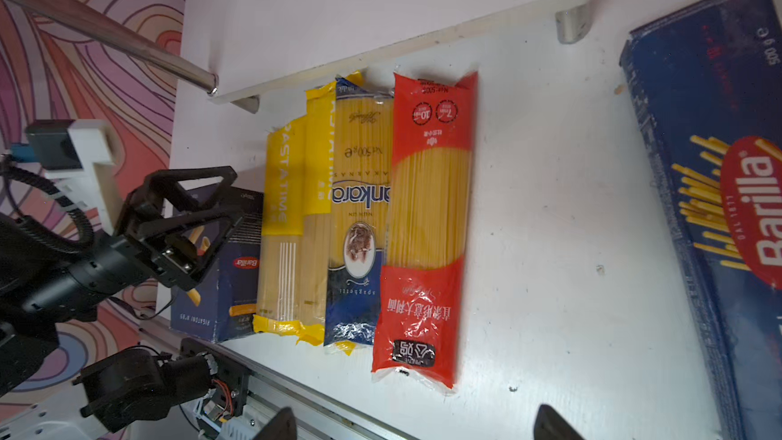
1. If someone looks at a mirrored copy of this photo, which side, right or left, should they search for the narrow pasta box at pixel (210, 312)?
right
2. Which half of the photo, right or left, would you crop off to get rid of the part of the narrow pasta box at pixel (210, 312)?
left
